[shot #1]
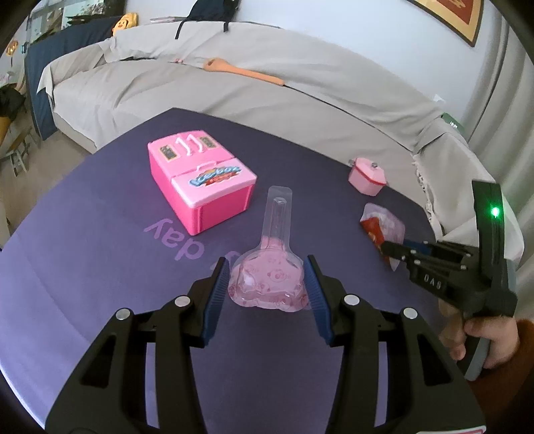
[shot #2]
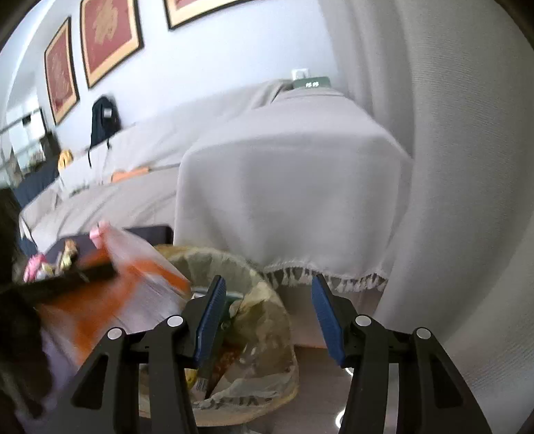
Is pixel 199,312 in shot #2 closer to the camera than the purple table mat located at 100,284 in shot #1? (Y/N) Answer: Y.
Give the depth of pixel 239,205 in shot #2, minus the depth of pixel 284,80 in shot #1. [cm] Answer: -50.0 cm.
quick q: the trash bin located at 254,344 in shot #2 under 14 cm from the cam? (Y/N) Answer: N.
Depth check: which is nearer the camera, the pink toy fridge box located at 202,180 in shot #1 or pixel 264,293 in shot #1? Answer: Pixel 264,293 in shot #1.
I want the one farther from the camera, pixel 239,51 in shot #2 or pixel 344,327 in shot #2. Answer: Pixel 239,51 in shot #2.
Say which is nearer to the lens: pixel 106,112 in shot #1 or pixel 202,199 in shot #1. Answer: Pixel 202,199 in shot #1.
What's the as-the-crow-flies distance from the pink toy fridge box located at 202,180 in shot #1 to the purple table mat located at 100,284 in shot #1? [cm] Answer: 12.9 cm.
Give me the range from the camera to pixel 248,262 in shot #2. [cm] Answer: 32.3 cm.
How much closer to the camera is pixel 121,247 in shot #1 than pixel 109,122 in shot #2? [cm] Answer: 93.4 cm.
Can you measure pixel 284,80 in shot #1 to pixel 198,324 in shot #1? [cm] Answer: 96.2 cm.
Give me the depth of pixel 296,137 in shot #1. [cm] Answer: 45.4 cm.
